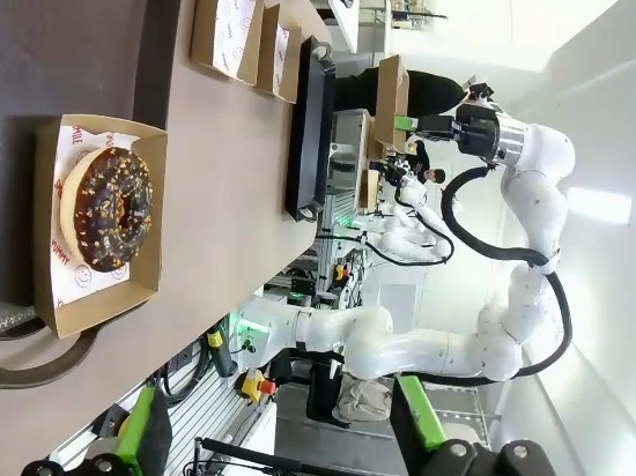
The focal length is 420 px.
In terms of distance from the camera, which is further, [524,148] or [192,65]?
[524,148]

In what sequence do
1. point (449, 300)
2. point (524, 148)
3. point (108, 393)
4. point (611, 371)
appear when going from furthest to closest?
1. point (449, 300)
2. point (611, 371)
3. point (524, 148)
4. point (108, 393)

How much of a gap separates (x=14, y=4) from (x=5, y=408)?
0.27m

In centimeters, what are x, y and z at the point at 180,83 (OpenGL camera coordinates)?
(-14.5, 16.8, -41.5)

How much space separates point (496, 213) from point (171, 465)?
416.0cm

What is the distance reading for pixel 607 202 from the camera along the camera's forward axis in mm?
2415

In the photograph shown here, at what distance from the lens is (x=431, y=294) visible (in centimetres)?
403.7

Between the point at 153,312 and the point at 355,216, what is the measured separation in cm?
241.0

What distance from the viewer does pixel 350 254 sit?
2.77 metres

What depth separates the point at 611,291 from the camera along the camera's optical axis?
2.25 m

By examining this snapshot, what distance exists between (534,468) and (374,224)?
8.908 ft

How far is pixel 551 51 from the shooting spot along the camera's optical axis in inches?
131.49

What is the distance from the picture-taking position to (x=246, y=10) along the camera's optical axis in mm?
502

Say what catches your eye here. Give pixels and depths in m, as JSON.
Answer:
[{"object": "chocolate donut", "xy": [105, 208], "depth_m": 0.258}]

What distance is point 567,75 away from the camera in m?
3.05

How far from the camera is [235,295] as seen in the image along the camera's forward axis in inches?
25.62

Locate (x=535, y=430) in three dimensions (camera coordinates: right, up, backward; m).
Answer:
(1.830, -1.559, -2.893)

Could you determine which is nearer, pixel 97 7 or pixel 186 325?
pixel 97 7
